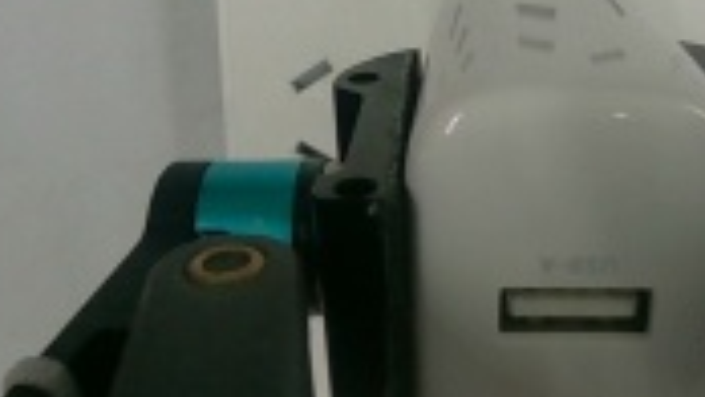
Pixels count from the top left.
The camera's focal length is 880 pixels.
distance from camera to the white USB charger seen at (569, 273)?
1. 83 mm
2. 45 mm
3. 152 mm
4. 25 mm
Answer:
1
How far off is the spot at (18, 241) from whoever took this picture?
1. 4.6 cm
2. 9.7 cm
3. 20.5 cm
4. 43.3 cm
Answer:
3
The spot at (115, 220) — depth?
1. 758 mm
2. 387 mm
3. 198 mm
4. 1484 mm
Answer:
3
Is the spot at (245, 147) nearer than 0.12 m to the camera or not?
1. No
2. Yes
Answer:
1
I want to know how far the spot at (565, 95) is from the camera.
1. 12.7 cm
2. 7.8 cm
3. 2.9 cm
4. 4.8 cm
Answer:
2
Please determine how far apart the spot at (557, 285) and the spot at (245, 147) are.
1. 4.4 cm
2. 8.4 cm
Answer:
2
